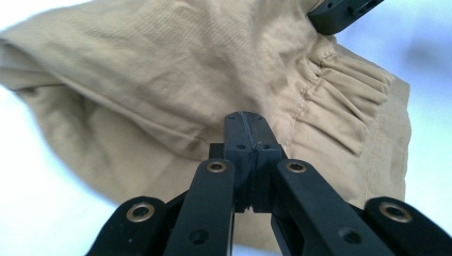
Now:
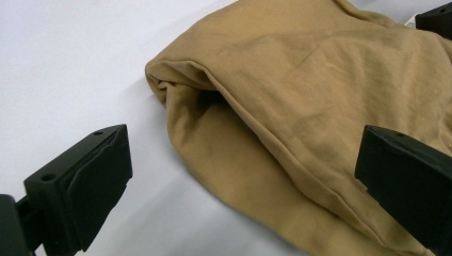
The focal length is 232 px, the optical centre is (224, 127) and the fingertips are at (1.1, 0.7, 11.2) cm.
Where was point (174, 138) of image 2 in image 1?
[60, 152]
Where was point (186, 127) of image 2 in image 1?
[70, 136]
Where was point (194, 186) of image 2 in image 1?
[96, 200]
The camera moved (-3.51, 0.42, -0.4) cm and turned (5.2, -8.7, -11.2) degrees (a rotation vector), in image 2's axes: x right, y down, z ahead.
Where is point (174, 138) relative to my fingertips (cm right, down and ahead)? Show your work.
Same point in image 1: (60, 152)
Lens distortion: small
With the camera's turn undone = (60, 152) rotated by (-5.2, 8.7, 11.2) degrees = (103, 144)
Disparity in x = 103 - 174 = -71 px
Pixels from centre = 103 - 224 = -121 px
Depth = (focal length × move right - pixels from centre × move ahead) / disparity = (232 × (-3.51) - (-121) × (-0.4)) / (-71) = (-814.32 - 48.4) / (-71) = -862.72 / (-71) = 12.2 cm
Right of the camera = (x - centre x) × depth / focal length = (174 - 224) × 12.2 / 232 = -2.6 cm
Down from the camera = (y - centre y) × depth / focal length = (138 - 127) × 12.2 / 232 = 0.6 cm
From the fingertips = (right, down, depth) - fingertips = (-2.6, 0.6, 12.2) - (1.1, 0.7, 11.2) = (-3.7, -0.1, 1.0) cm
Between the fingers? maybe
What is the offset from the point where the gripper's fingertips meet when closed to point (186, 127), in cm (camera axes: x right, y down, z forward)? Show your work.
Same point in image 1: (70, 136)
Lens distortion: small
With the camera's turn undone = (70, 136) rotated by (-5.2, 8.7, 11.2) degrees = (115, 131)
Disparity in x = 115 - 186 = -71 px
Pixels from centre = 115 - 224 = -109 px
Depth = (focal length × move right - pixels from centre × move ahead) / disparity = (232 × (-3.51) - (-109) × (-0.4)) / (-71) = (-814.32 - 43.6) / (-71) = -857.92 / (-71) = 12.1 cm
Right of the camera = (x - centre x) × depth / focal length = (186 - 224) × 12.1 / 232 = -2.0 cm
Down from the camera = (y - centre y) × depth / focal length = (127 - 127) × 12.1 / 232 = 0.0 cm
From the fingertips = (right, down, depth) - fingertips = (-2.0, 0.0, 12.1) - (1.1, 0.7, 11.2) = (-3.1, -0.7, 0.9) cm
Between the fingers? maybe
